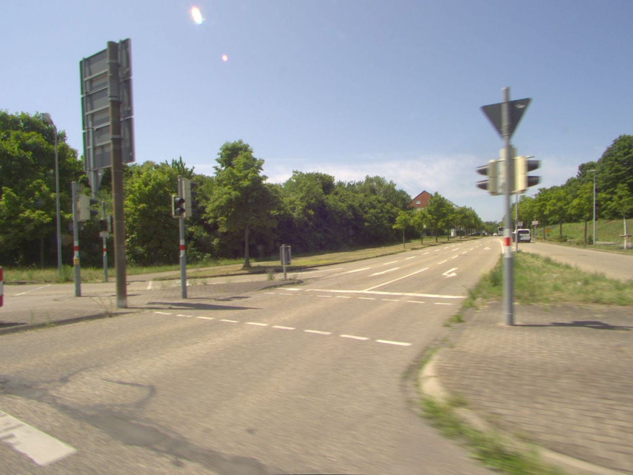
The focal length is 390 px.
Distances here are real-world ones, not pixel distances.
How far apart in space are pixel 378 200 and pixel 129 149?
6528cm

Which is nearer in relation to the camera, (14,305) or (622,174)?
(14,305)

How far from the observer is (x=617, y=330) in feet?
21.9

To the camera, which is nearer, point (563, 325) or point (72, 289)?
point (563, 325)

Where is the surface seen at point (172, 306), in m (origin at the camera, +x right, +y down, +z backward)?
(-3.70, 1.70, -9.95)

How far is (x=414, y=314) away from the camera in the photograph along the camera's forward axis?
846 cm

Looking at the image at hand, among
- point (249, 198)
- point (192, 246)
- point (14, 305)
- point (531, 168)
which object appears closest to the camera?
point (531, 168)

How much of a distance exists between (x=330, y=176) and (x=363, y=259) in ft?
104

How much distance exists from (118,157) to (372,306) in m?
7.30

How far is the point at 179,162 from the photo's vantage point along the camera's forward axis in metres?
38.3

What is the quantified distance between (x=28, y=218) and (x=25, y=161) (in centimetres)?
420

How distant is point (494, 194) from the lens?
7.16 metres

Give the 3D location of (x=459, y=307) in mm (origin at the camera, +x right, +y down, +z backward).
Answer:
(3409, 1604, -9216)

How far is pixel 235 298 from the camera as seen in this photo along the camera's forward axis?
451 inches

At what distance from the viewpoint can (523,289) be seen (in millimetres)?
10696

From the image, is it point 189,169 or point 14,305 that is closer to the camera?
point 14,305

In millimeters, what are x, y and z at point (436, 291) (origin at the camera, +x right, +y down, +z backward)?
(3810, 1655, -12310)

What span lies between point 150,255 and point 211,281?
594 inches

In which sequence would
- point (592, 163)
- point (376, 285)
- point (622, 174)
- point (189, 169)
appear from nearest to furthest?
1. point (376, 285)
2. point (189, 169)
3. point (622, 174)
4. point (592, 163)

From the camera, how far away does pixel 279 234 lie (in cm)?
4236

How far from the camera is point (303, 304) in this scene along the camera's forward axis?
999cm

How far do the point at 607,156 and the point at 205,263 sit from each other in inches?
2627

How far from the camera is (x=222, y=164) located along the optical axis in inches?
1460
